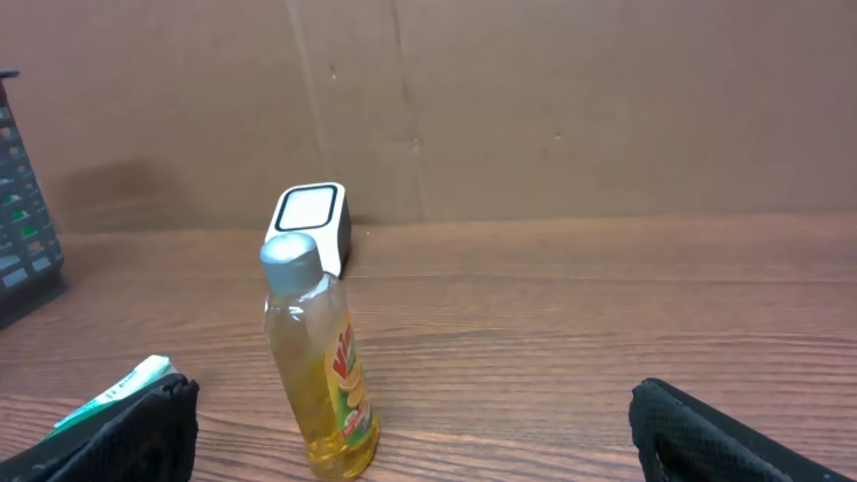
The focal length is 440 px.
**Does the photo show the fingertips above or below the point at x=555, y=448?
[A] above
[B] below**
A

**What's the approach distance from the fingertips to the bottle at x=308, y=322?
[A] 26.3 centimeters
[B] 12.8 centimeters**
B

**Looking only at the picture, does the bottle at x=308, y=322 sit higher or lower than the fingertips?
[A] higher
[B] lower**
A

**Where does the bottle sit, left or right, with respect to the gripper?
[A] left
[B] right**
A

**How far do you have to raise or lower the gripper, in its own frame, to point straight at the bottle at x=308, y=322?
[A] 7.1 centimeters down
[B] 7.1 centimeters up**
A

